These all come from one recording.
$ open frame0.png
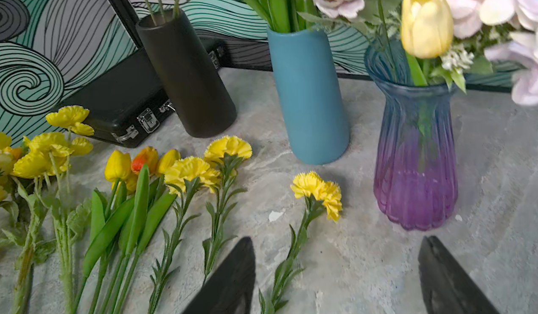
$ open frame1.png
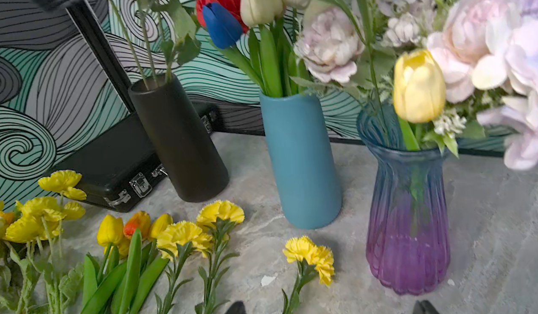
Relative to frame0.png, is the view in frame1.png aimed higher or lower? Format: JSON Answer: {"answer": "higher"}
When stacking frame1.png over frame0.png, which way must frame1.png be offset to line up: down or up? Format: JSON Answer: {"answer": "up"}
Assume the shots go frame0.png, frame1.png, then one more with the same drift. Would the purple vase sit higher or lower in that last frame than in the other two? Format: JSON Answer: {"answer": "lower"}
